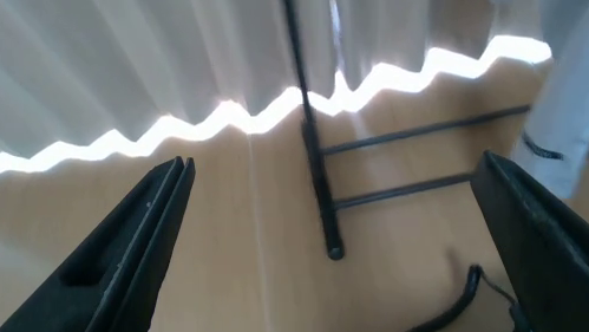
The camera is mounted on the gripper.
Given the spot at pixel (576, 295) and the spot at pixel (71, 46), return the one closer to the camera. the spot at pixel (576, 295)
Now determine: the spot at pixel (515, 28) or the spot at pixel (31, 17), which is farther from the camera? the spot at pixel (515, 28)
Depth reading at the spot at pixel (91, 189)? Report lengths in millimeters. 1048 millimeters
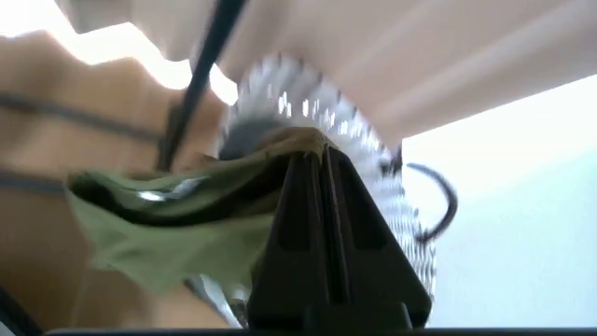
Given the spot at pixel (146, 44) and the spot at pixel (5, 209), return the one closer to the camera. the spot at pixel (5, 209)
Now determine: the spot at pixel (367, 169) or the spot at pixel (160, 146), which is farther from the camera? the spot at pixel (160, 146)
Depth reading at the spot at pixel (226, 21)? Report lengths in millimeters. 182 millimeters
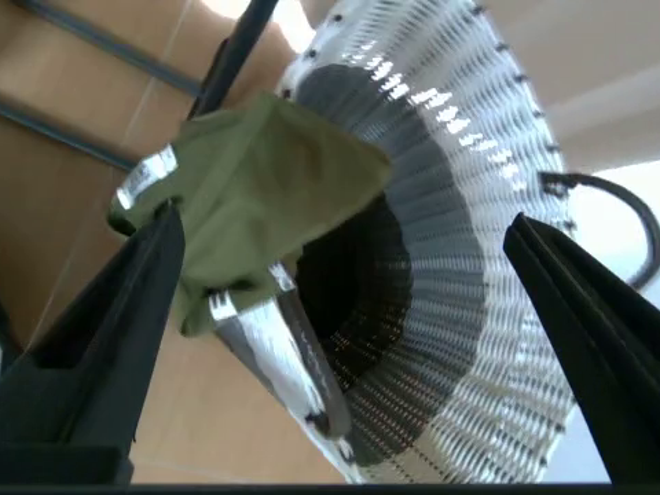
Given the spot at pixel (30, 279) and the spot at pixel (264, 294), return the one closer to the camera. the spot at pixel (264, 294)
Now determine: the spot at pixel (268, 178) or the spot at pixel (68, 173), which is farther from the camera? the spot at pixel (68, 173)
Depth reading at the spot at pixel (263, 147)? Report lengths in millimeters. 252 millimeters
